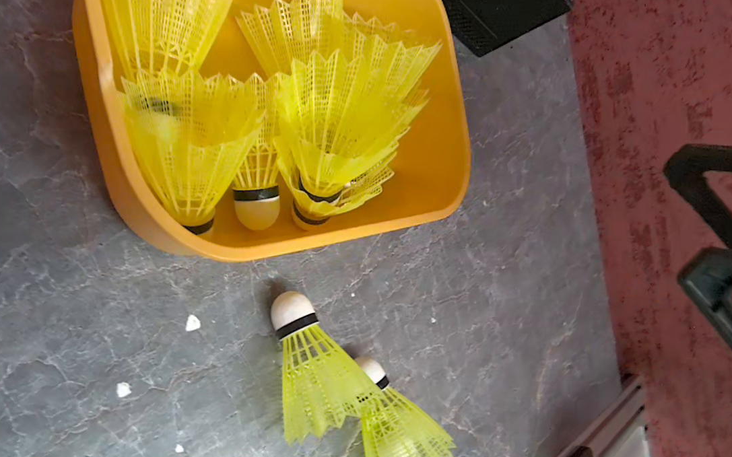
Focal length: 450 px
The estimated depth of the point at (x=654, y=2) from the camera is 68 cm.
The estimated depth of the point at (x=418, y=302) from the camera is 39 cm.
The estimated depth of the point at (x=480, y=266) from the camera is 46 cm.
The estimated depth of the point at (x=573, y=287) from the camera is 60 cm.
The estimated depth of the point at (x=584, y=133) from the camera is 75 cm.
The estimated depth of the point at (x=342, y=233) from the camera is 24 cm.
